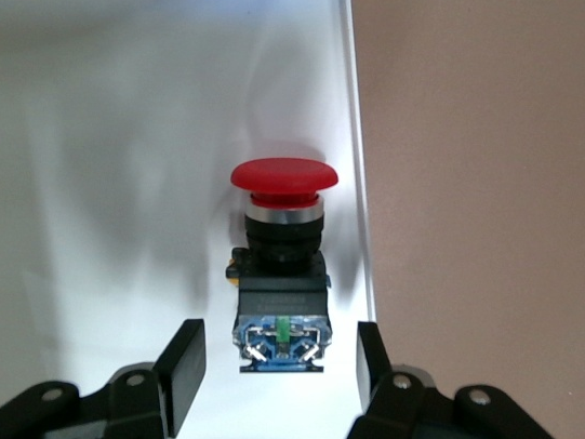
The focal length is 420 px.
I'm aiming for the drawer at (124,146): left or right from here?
left
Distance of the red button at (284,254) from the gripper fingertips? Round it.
4 cm
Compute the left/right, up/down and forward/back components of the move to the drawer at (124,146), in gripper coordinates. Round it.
7 cm left, 8 cm up, 2 cm forward
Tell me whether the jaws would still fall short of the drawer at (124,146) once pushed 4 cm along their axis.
no
